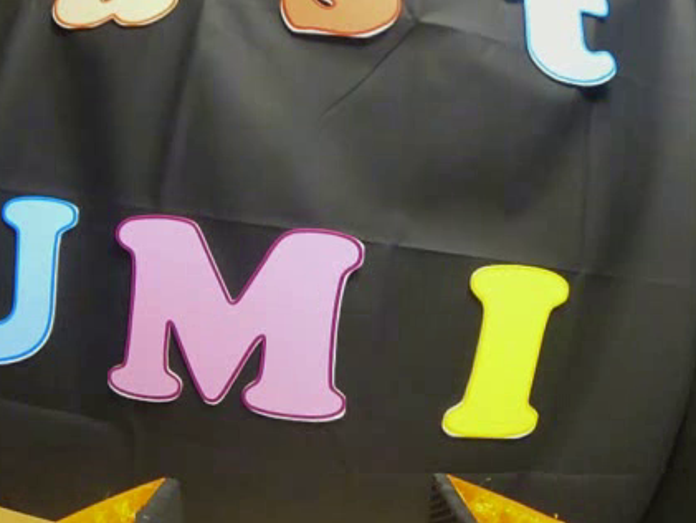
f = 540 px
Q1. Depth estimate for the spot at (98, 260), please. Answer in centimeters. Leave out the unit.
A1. 84.2

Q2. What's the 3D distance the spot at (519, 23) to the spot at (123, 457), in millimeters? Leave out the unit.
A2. 1208

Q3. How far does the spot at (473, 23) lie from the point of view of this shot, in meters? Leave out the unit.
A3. 0.934

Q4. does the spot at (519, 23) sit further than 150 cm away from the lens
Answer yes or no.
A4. No

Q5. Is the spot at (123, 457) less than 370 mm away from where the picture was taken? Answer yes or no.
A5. No

